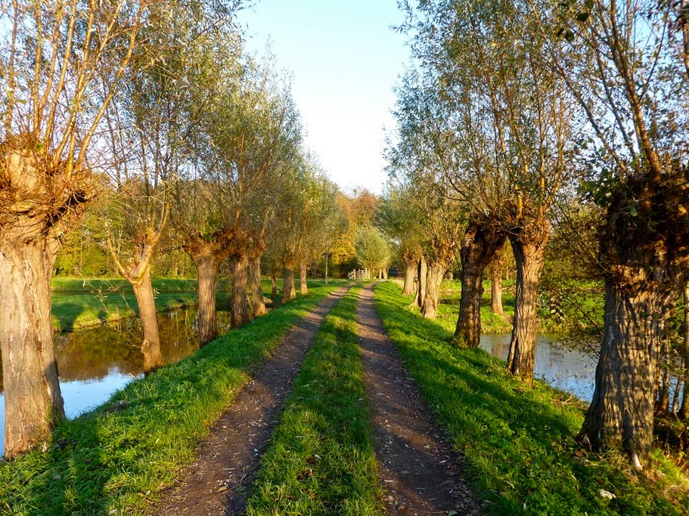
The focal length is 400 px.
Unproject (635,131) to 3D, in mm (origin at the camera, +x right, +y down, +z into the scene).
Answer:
(4231, -1837, 5976)

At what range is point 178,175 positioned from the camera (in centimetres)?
1361

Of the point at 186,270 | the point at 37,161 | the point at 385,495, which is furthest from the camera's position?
the point at 186,270

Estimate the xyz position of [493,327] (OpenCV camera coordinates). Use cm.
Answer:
(1013, 474, 2777)

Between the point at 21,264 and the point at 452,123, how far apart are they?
12154mm

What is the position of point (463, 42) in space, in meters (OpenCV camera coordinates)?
(3.11, -5.62, 10.62)

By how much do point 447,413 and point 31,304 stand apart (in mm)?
7440

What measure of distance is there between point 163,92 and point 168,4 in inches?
209

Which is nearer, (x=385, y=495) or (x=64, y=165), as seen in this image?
(x=385, y=495)

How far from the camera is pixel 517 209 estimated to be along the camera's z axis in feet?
34.8

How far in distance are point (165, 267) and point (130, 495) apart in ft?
128

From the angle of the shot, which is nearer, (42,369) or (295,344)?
(42,369)

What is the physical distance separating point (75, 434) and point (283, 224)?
76.2ft

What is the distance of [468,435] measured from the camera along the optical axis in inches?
255

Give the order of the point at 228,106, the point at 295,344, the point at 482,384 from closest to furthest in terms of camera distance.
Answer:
the point at 482,384
the point at 295,344
the point at 228,106

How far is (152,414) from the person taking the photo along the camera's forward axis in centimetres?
725

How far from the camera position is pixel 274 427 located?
7.01m

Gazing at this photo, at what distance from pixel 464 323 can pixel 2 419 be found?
49.0ft

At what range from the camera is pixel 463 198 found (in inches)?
507

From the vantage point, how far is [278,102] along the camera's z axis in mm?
21490

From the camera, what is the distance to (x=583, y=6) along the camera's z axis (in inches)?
242

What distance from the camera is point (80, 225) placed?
26.5 feet
